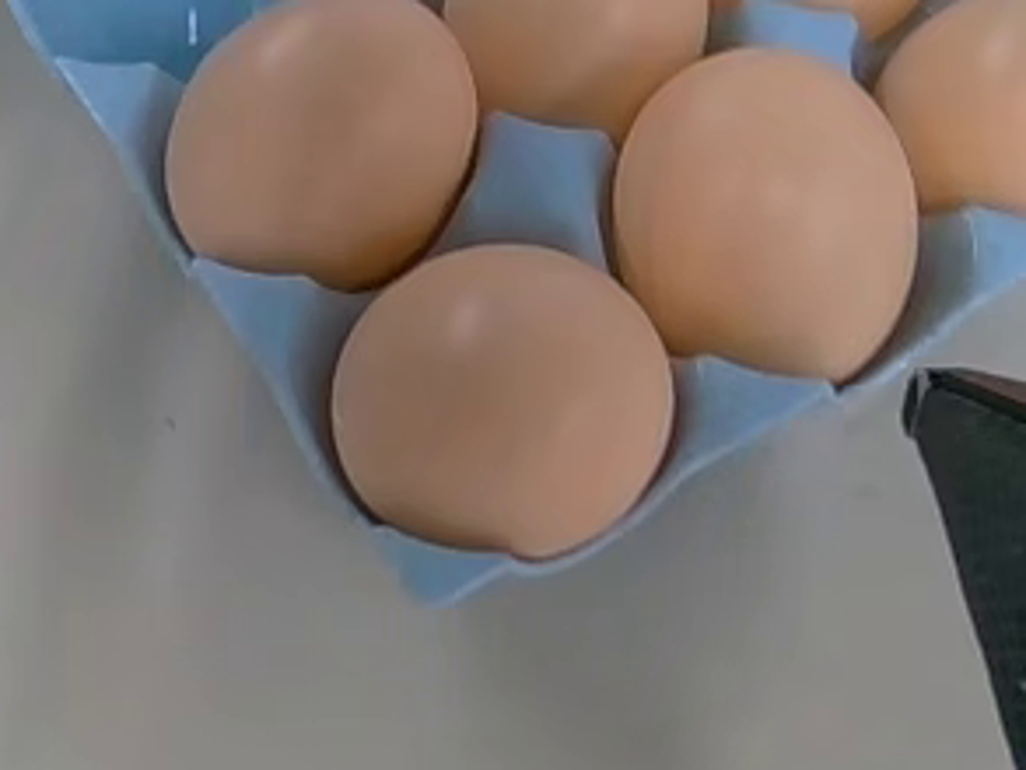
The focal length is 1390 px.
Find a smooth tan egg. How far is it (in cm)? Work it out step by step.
Position in the image: (502, 383)
Edge pixels: (338, 375), (671, 422)
Apparent span = √((671 − 338)² + (422 − 375)²) = 336 px
Real span ≈ 2.7 cm
Distance from the camera = focal length × real span / apparent span = 1390 × 2.7 / 336 = 11.2 cm
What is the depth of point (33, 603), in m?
0.13
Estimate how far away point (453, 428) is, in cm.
10.9
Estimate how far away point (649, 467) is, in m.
0.11
